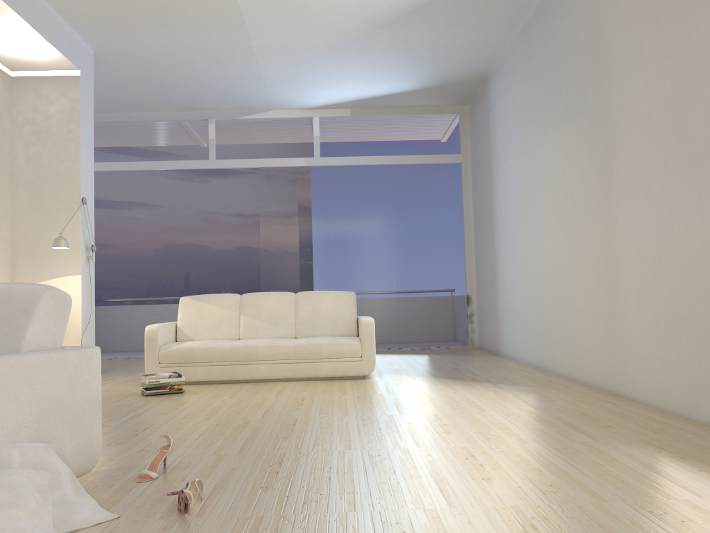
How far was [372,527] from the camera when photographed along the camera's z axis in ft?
6.58

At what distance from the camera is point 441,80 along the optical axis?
8033 millimetres

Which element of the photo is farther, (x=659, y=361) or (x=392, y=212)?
(x=392, y=212)

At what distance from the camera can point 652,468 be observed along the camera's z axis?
8.49 ft

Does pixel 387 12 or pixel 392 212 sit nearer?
pixel 387 12

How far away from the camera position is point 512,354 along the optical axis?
7174 mm

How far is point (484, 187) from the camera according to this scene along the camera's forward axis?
8.32m

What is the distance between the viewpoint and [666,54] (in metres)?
3.70

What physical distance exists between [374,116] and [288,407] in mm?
5852

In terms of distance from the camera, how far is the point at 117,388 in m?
5.61

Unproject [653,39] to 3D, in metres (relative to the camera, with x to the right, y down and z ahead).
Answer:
(1.87, -1.41, 3.84)

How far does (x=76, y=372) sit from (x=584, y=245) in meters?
3.97

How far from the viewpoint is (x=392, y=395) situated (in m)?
4.74

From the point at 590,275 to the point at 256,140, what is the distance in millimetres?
6908

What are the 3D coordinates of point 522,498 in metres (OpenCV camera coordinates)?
(0.61, 0.85, 2.25)

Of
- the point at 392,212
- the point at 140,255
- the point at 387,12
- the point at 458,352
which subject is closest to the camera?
the point at 387,12

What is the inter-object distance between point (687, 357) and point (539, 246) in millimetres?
2649

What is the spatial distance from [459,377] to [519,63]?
11.2ft

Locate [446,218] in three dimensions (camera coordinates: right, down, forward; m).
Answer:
(1.36, -0.71, 9.09)

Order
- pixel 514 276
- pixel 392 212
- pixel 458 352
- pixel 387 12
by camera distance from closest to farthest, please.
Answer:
pixel 387 12, pixel 514 276, pixel 458 352, pixel 392 212

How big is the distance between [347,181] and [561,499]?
284 inches

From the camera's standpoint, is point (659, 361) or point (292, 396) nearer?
point (659, 361)

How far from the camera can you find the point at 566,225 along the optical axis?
5391 millimetres
